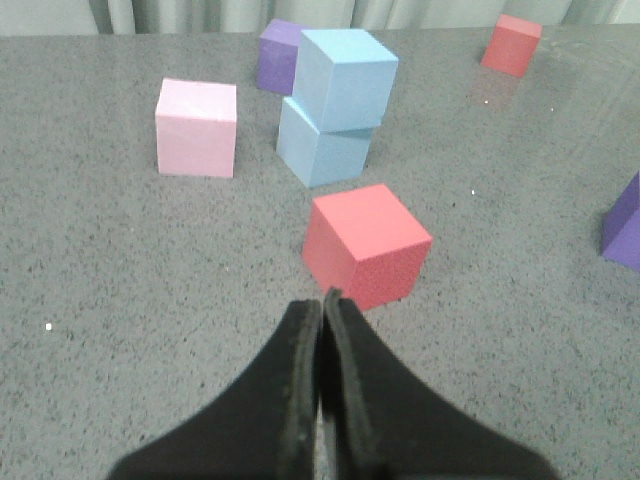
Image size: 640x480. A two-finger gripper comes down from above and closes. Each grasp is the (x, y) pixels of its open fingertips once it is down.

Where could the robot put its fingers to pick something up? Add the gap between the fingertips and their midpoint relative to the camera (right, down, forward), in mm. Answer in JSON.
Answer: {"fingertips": [[147, 126], [247, 134]], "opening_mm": 84, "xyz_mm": [-106, -76, 426]}

